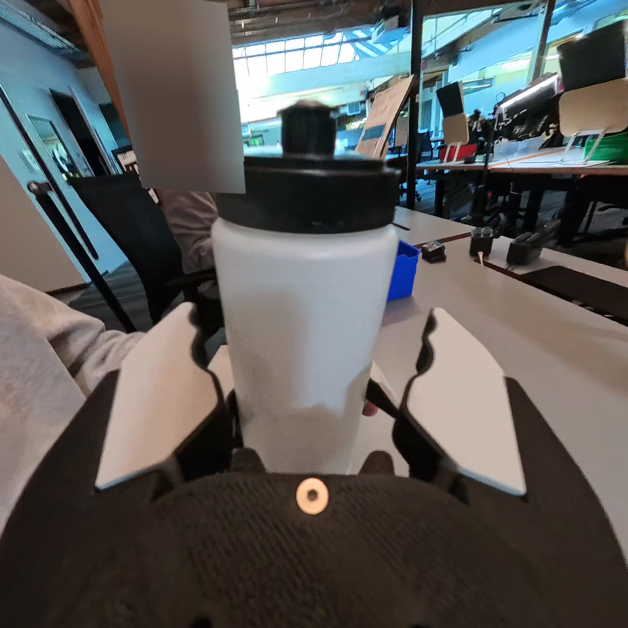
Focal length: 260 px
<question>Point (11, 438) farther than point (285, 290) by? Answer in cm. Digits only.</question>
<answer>16.3</answer>
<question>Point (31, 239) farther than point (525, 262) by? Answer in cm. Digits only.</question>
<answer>245.7</answer>
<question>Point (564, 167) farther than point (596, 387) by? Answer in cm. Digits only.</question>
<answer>116.0</answer>
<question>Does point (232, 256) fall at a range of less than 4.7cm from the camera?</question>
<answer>nope</answer>
